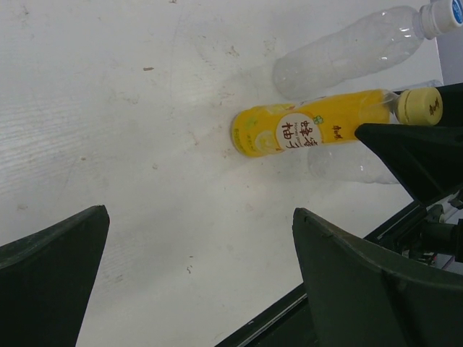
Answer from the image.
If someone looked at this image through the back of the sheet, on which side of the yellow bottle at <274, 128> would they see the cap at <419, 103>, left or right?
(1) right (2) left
(2) left
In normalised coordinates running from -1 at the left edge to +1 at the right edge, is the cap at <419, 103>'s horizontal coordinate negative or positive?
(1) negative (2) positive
(2) positive
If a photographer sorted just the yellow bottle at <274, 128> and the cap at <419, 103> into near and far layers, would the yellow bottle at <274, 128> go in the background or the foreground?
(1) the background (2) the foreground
(1) the background
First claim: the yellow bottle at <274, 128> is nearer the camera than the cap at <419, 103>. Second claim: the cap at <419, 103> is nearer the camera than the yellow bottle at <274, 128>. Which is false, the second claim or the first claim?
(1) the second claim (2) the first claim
(2) the first claim
